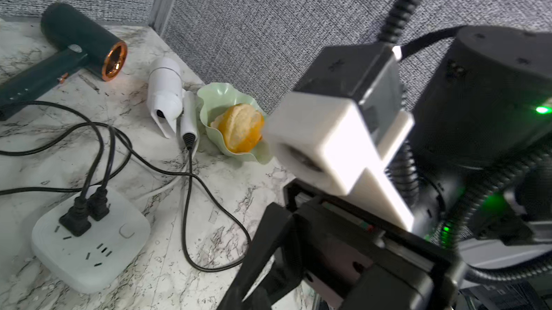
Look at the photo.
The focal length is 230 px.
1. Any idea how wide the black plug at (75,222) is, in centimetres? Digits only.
3.0
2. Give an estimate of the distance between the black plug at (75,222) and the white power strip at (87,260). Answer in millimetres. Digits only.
39
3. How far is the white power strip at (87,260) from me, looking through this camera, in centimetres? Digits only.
24.3
